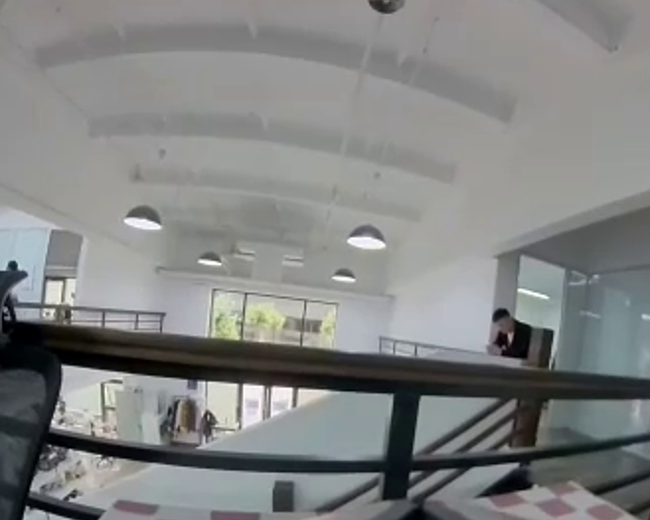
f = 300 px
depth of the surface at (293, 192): 5.031 metres
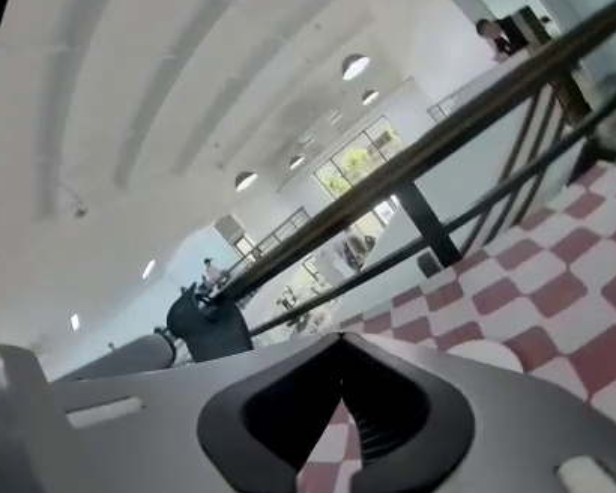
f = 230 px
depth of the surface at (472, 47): 1.768 metres
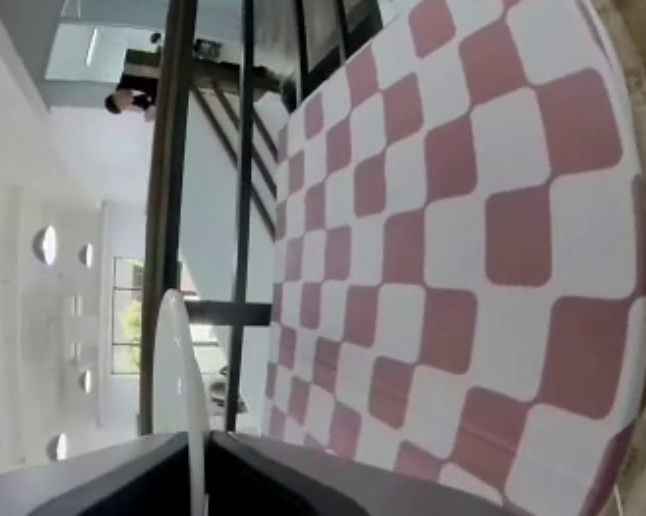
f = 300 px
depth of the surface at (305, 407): 0.512 metres
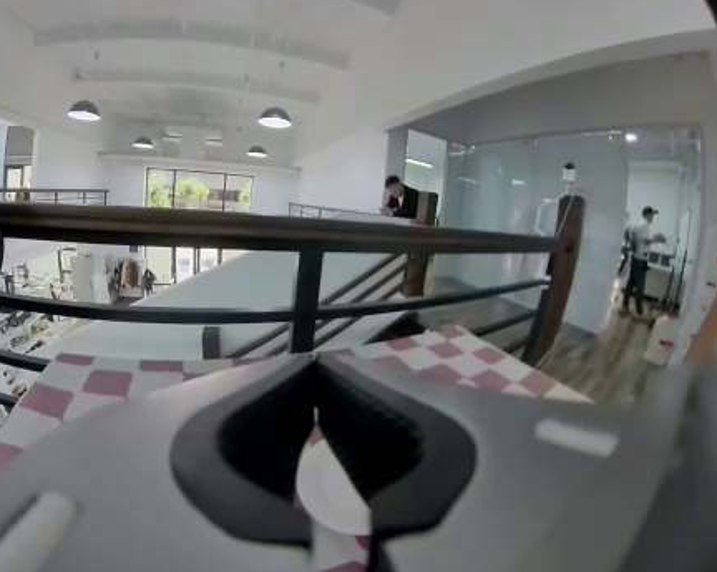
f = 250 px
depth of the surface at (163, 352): 1.478 metres
